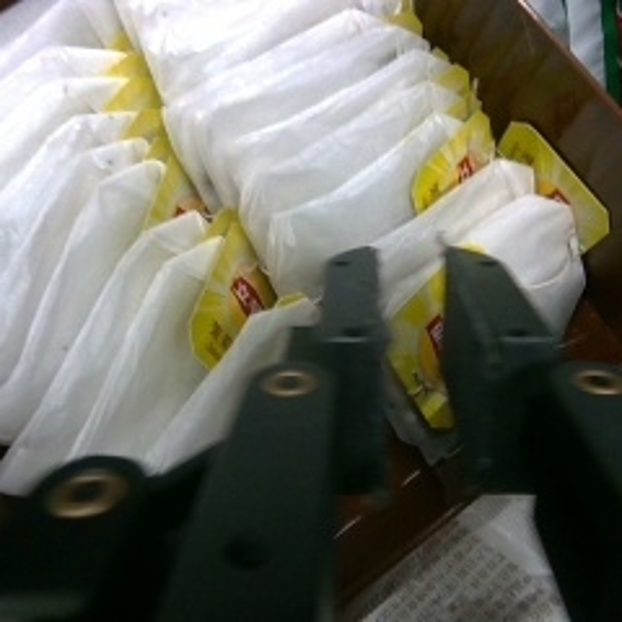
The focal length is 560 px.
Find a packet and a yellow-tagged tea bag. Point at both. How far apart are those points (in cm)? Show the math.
Packet: at (53, 421), depth ≈ 9.4 cm
Yellow-tagged tea bag: at (239, 294), depth ≈ 10.8 cm
Offset in the image plane ≈ 3.5 cm
Depth offset = 10.8 − 9.4 = 1.4 cm
Distance = √(offset in the image plane² + depth offset²) = √(3.5² + 1.4²) = 3.8 cm
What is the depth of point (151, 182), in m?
0.111
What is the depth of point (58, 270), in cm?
9.9
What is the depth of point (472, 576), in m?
0.093
